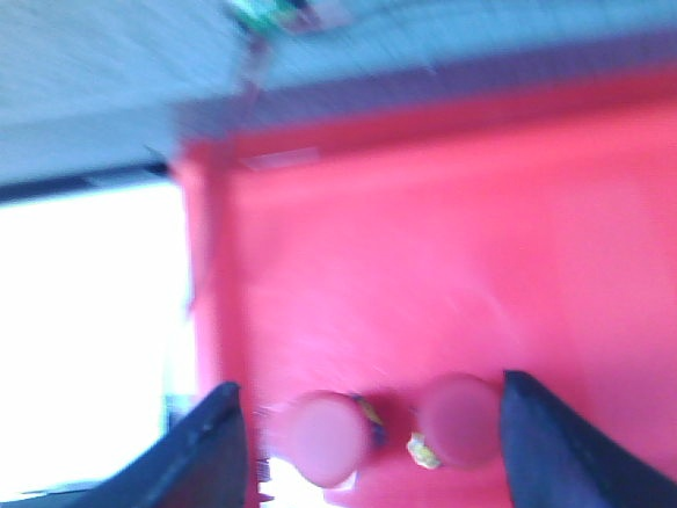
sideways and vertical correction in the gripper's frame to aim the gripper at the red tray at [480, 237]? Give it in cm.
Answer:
6.4 cm to the right and 2.9 cm down.
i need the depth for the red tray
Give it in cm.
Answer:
33.1 cm.
